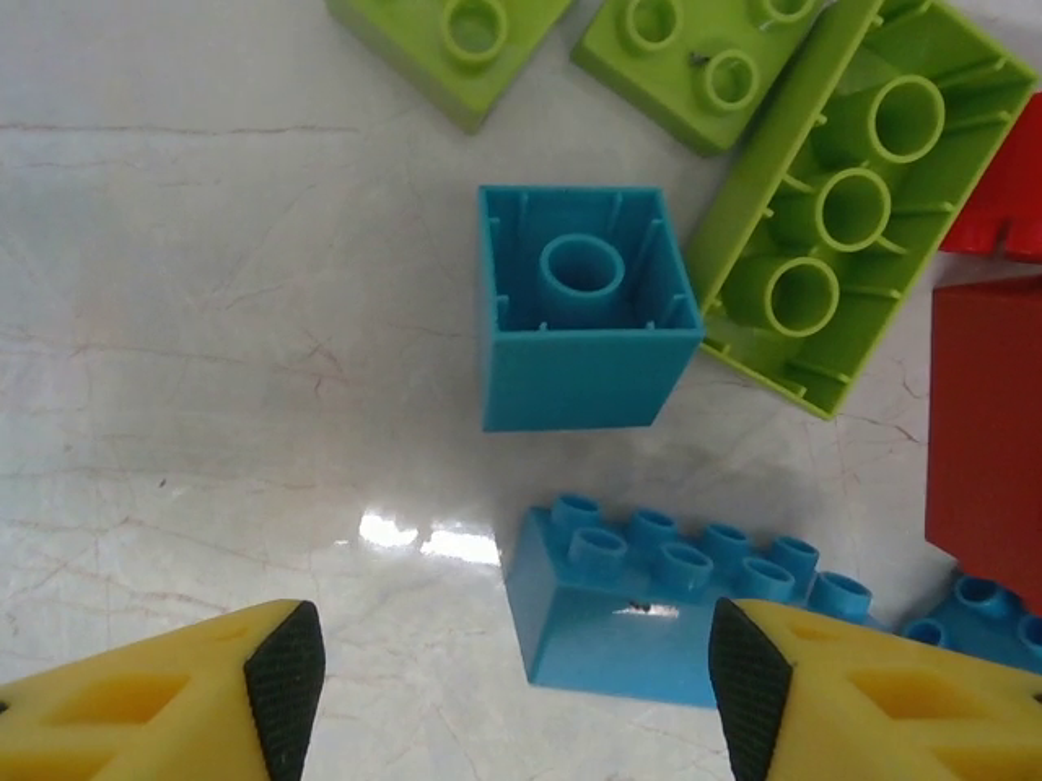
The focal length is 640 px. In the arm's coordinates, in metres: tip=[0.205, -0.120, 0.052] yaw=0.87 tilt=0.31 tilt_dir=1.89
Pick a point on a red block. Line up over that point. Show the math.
Red block: at (985, 375)
Spot straight below the gripper: (484, 531)
Error right in the image ≈ 0.096 m
Error up in the image ≈ 0.032 m
Image right, in the arm's axes = (cos(yaw), sin(yaw)) = (cos(0.87), sin(0.87)) = (0.645, 0.764)
Image up, in the arm's axes = (-sin(yaw), cos(yaw)) = (-0.764, 0.645)
Move = error right · image right + error up · image up = 0.096 · (0.645, 0.764) + 0.032 · (-0.764, 0.645) = (0.037, 0.094) m
Target = tip + move = (0.205, -0.120) + (0.037, 0.094) = (0.242, -0.026) m
Distance to move = √(0.037² + 0.094²) = 0.101 m
Lined up to begin with (within 0.02 m)? 0.101 ≥ 0.02, so no
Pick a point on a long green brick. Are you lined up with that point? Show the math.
Long green brick: at (899, 101)
Spot straight below the gripper: (484, 531)
Error right in the image ≈ 0.067 m
Error up in the image ≈ 0.079 m
Image right, in the arm's axes = (cos(yaw), sin(yaw)) = (cos(0.87), sin(0.87)) = (0.645, 0.764)
Image up, in the arm's axes = (-sin(yaw), cos(yaw)) = (-0.764, 0.645)
Move = error right · image right + error up · image up = 0.067 · (0.645, 0.764) + 0.079 · (-0.764, 0.645) = (-0.017, 0.102) m
Target = tip + move = (0.205, -0.120) + (-0.017, 0.102) = (0.188, -0.018) m
Distance to move = √((-0.017)² + 0.102²) = 0.103 m
Lined up (within 0.02 m)? 0.103 ≥ 0.02, so no
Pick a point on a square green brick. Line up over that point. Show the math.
Square green brick: at (461, 49)
Spot straight below the gripper: (484, 531)
Error right in the image ≈ -0.004 m
Error up in the image ≈ 0.083 m
Image right, in the arm's axes = (cos(yaw), sin(yaw)) = (cos(0.87), sin(0.87)) = (0.645, 0.764)
Image up, in the arm's axes = (-sin(yaw), cos(yaw)) = (-0.764, 0.645)
Move = error right · image right + error up · image up = -0.004 · (0.645, 0.764) + 0.083 · (-0.764, 0.645) = (-0.066, 0.050) m
Target = tip + move = (0.205, -0.120) + (-0.066, 0.050) = (0.139, -0.070) m
Distance to move = √((-0.066)² + 0.050²) = 0.083 m
Lined up to begin with (within 0.02 m)? 0.083 ≥ 0.02, so no
